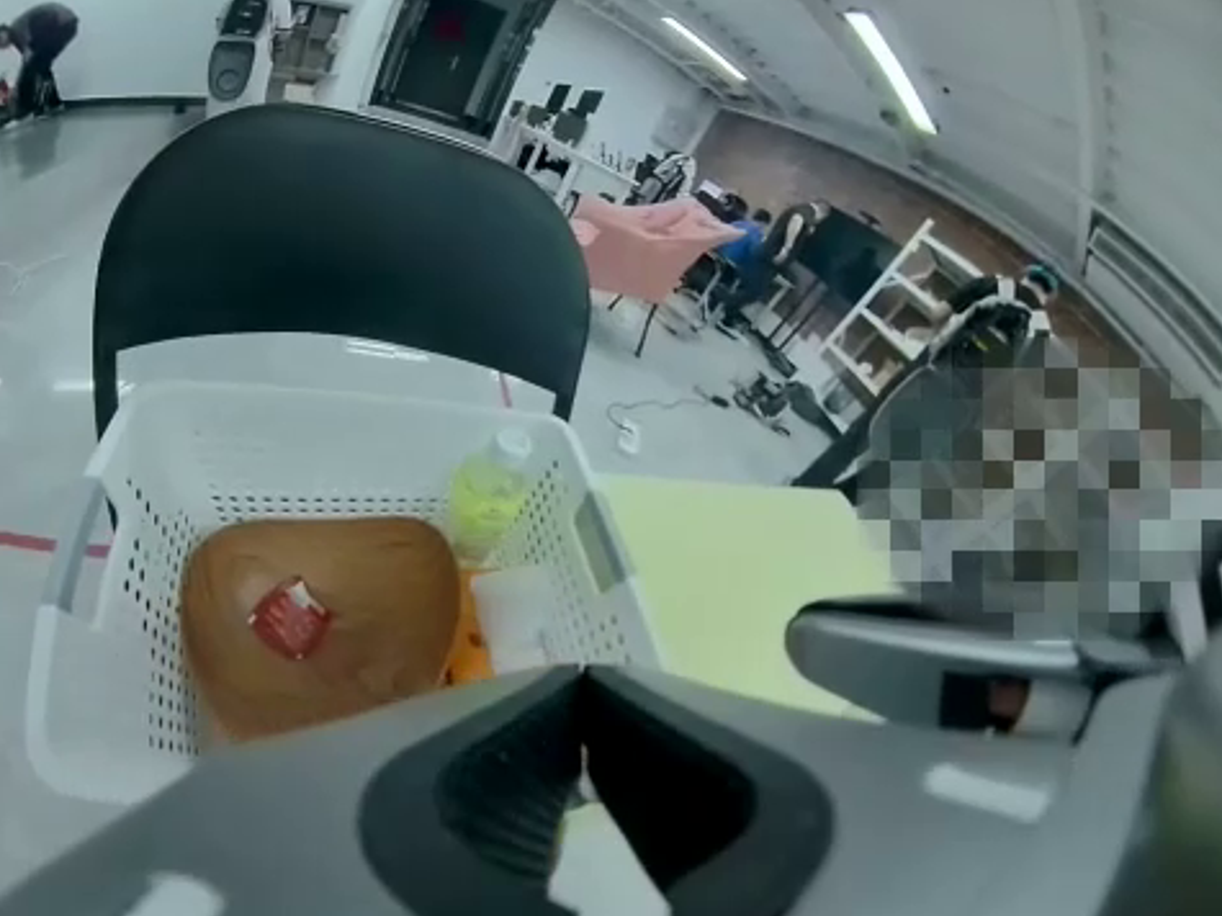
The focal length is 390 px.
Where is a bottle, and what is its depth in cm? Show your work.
Location: (492, 479)
Edges: (450, 483), (521, 506)
Size in pixels = sqrt((521 - 450)^2 + (506 - 483)^2) = 75 px
True size ≈ 6.1 cm
Depth = focal length * true size / size in pixels = 390 * 6.1 / 75 = 31.7 cm
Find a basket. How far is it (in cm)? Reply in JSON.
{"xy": [245, 433], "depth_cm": 24.0}
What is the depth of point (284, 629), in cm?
28.6
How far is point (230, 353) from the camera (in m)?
0.246
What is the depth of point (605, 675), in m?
0.096
